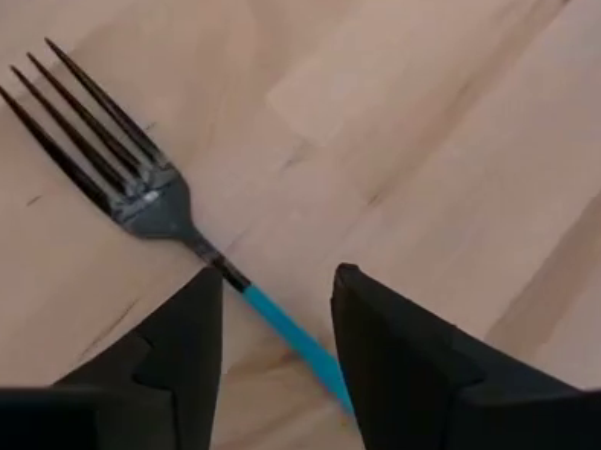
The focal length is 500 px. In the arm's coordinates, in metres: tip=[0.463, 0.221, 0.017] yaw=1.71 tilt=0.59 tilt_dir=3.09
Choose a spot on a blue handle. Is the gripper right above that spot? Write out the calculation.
Blue handle: at (322, 363)
Spot straight below the gripper: (266, 287)
Offset right in the image ≈ 0.015 m
Offset up in the image ≈ -0.019 m
Image right, in the arm's axes = (cos(yaw), sin(yaw)) = (cos(1.71), sin(1.71)) = (-0.139, 0.990)
Image up, in the arm's axes = (-sin(yaw), cos(yaw)) = (-0.990, -0.139)
Move = offset right · image right + offset up · image up = 0.015 · (-0.139, 0.990) + (-0.019) · (-0.990, -0.139) = (0.017, 0.017) m
Goal = tip + move = (0.463, 0.221) + (0.017, 0.017) = (0.480, 0.238) m
Length of the move = √(0.017² + 0.017²) = 0.024 m
Lined up (within 0.02 m)? 0.024 ≥ 0.02, so no
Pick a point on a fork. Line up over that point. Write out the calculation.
Fork: at (139, 196)
Spot straight below the gripper: (266, 287)
Offset right in the image ≈ -0.033 m
Offset up in the image ≈ 0.023 m
Image right, in the arm's axes = (cos(yaw), sin(yaw)) = (cos(1.71), sin(1.71)) = (-0.139, 0.990)
Image up, in the arm's axes = (-sin(yaw), cos(yaw)) = (-0.990, -0.139)
Move = offset right · image right + offset up · image up = -0.033 · (-0.139, 0.990) + 0.023 · (-0.990, -0.139) = (-0.018, -0.036) m
Goal = tip + move = (0.463, 0.221) + (-0.018, -0.036) = (0.445, 0.185) m
Length of the move = √((-0.018)² + (-0.036)²) = 0.040 m
Already lined up (within 0.02 m)? 0.040 ≥ 0.02, so no
